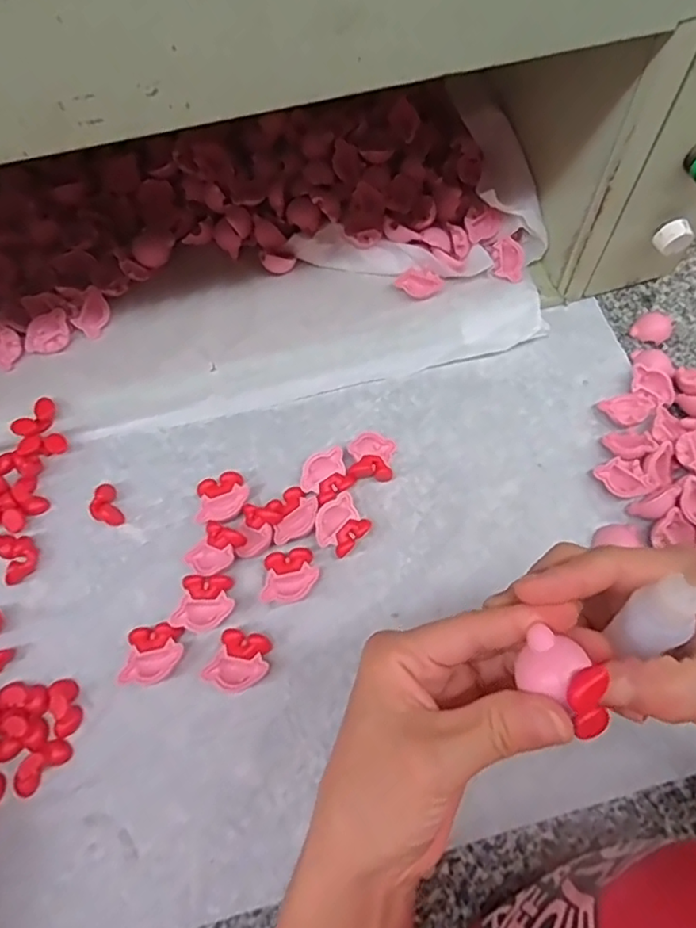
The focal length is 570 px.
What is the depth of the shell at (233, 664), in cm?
35.1
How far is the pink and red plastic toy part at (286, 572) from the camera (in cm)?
37.4
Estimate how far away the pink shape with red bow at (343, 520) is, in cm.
38.9
